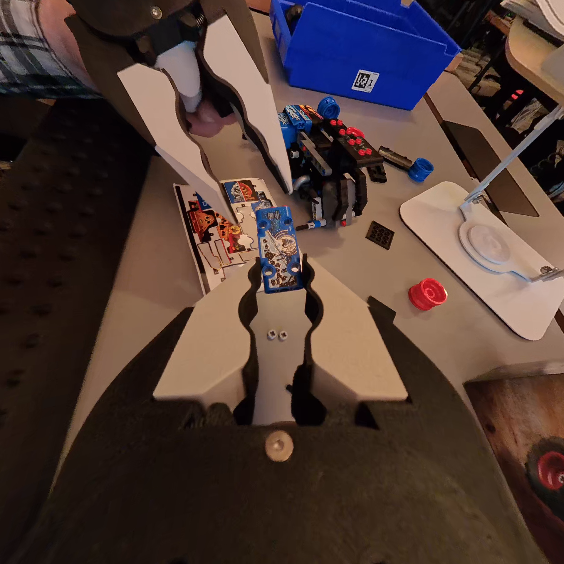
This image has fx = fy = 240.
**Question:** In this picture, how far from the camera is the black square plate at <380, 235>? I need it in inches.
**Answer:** It's about 11.6 inches away.

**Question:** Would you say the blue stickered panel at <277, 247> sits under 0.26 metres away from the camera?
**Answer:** Yep

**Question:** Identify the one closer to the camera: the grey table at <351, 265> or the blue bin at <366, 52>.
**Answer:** The grey table is closer.

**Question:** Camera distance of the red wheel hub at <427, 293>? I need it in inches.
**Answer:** The red wheel hub at <427, 293> sits about 10.0 inches away.

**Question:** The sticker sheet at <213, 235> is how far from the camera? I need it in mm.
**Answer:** That's 241 millimetres.

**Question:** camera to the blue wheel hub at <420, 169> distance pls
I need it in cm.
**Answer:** It's about 35.7 centimetres away.

